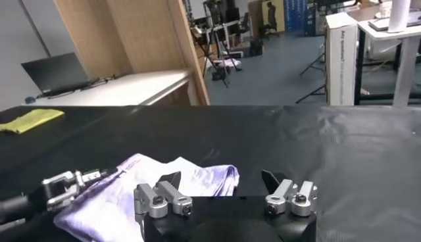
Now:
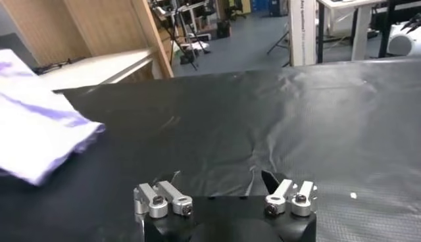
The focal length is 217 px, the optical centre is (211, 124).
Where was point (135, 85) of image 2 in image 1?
[175, 109]
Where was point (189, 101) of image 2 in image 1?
[227, 134]
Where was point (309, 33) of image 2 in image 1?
[349, 62]
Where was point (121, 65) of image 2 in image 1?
[161, 85]
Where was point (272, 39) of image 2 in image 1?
[306, 59]
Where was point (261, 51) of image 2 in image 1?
[294, 72]
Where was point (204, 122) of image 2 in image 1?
[242, 159]
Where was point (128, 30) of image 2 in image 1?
[168, 51]
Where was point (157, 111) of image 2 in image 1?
[197, 141]
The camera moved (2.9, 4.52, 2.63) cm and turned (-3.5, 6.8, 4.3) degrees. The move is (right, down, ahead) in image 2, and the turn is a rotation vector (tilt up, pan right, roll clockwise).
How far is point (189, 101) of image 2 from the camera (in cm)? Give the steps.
Match in image 1: (227, 134)
Lens distortion: small
Without the rotation = (227, 134) rotated by (3.5, -6.8, -4.3) degrees = (201, 120)
Disparity in y = 120 − 101 = 19 px
Pixels from centre = 120 − 124 = -4 px
Depth = (focal length × move down − pixels from centre × move ahead) ÷ disparity = (217 × 4.52 − (-4) × 2.63) ÷ 19 = (980.84 − (-10.52)) ÷ 19 = 991.36 ÷ 19 = 52.2 cm
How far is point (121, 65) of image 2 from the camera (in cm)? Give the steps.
Match in image 1: (161, 85)
Lens distortion: small
Without the rotation = (161, 85) rotated by (3.5, -6.8, -4.3) degrees = (129, 75)
Disparity in y = 75 − 65 = 10 px
Pixels from centre = 75 − 124 = -49 px
Depth = (focal length × move down − pixels from centre × move ahead) ÷ disparity = (217 × 4.52 − (-49) × 2.63) ÷ 10 = (980.84 − (-128.87)) ÷ 10 = 1109.71 ÷ 10 = 111.0 cm
